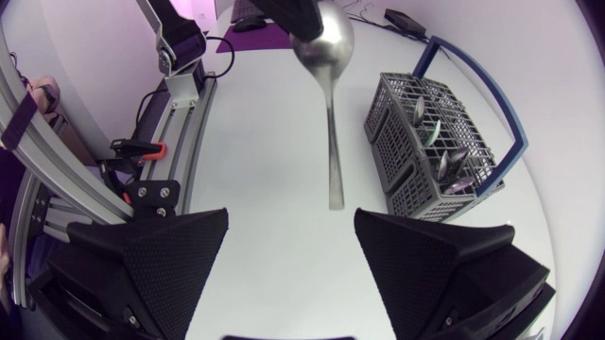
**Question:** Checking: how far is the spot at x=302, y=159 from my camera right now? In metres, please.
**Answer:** Roughly 0.342 m from the viewpoint.

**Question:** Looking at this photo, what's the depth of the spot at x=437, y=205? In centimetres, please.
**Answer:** 19.5 cm.

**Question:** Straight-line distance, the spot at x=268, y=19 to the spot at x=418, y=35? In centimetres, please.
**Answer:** Roughly 68.1 cm in a straight line.

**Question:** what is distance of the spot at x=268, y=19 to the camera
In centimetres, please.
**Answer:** About 73.8 cm from the camera.

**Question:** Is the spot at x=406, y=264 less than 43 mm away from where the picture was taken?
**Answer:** no

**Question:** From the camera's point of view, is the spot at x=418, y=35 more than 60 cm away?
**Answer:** yes

